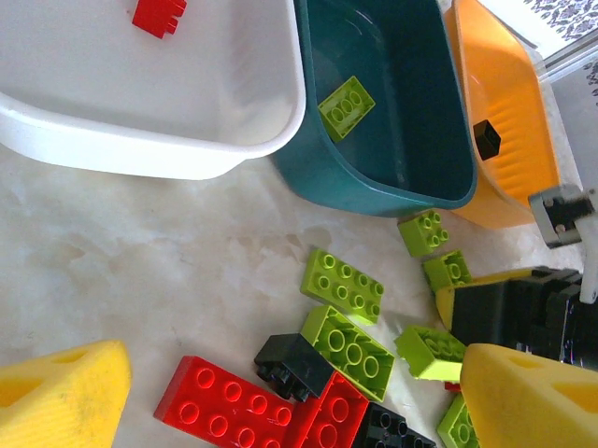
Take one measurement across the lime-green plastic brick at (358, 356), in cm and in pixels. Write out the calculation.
Real span ≈ 6.7 cm
Edge pixels: (310, 312), (387, 382)
Span in the image = √((387 - 310)² + (382 - 312)²) = 104 px
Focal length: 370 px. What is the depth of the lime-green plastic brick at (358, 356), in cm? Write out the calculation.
Distance from the camera = focal length × real span / span in the image = 370 × 6.7 / 104 = 23.8 cm
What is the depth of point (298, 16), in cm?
22.2
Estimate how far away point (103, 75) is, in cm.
21.0
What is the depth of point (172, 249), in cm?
20.6
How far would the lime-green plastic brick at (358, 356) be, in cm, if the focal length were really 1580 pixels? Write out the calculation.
Distance from the camera = focal length × real span / span in the image = 1580 × 6.7 / 104 = 101.8 cm
